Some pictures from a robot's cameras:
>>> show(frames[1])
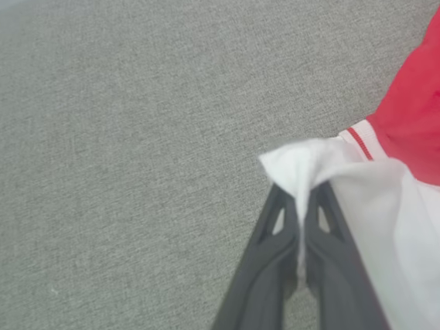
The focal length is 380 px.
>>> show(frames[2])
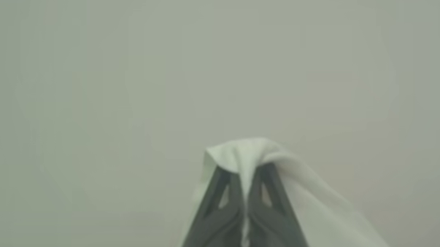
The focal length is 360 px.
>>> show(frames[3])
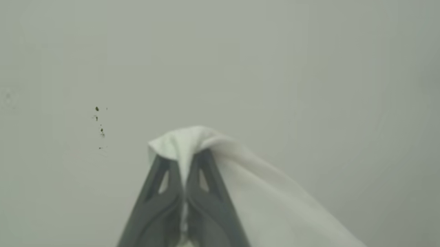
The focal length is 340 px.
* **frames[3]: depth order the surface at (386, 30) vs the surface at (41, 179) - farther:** the surface at (386, 30)
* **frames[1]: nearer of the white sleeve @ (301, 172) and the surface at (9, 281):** the white sleeve @ (301, 172)
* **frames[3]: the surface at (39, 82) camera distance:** 13.7 in
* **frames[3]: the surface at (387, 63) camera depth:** 21.6 in
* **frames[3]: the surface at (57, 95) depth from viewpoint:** 14.0 in
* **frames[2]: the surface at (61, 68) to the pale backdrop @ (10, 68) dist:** 1.4 in
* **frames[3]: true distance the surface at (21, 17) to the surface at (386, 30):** 20.4 in
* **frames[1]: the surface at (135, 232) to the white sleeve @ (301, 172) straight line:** 6.0 in
